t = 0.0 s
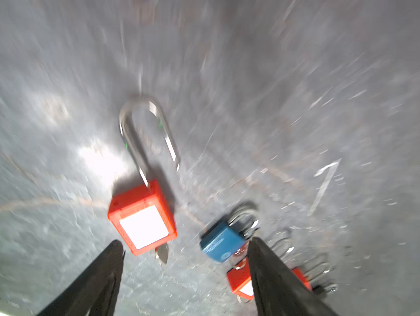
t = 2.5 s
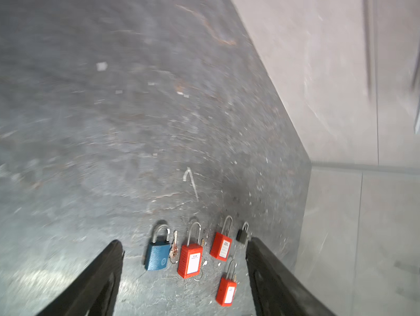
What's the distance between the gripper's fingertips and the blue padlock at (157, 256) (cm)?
21.1

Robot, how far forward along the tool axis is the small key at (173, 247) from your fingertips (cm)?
14.3

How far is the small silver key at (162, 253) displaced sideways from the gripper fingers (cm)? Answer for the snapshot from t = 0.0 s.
left 2.1

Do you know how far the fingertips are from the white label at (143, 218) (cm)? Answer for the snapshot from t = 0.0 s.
4.9

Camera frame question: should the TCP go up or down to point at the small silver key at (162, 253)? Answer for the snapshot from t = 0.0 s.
down

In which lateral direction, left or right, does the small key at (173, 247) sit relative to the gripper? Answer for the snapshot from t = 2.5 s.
left

